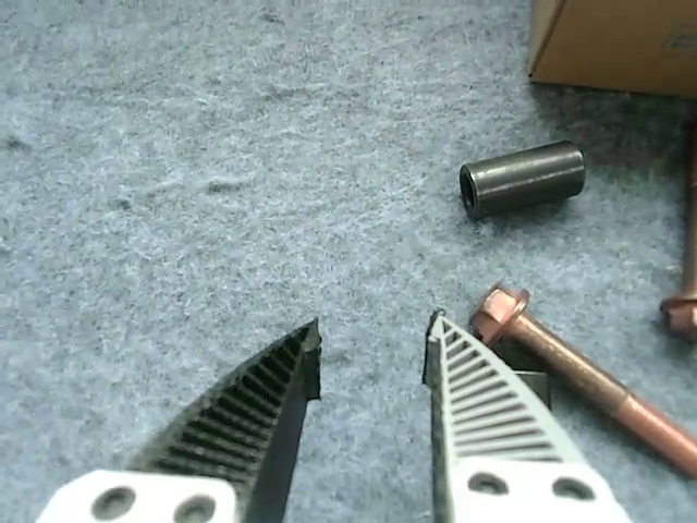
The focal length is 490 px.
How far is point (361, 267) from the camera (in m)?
0.161
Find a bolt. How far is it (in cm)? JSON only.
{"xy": [588, 381], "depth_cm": 13.6}
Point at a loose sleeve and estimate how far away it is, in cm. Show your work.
Position in the image: (523, 178)
Endpoints: (516, 151), (529, 205)
Size in pixels = √((529 - 516)² + (205 - 151)²) = 56 px
True size ≈ 1.7 cm
Distance = focal length · true size / size in pixels = 490 · 1.7 / 56 = 14.9 cm
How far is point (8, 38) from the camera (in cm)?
20.6
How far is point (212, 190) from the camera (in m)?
0.175
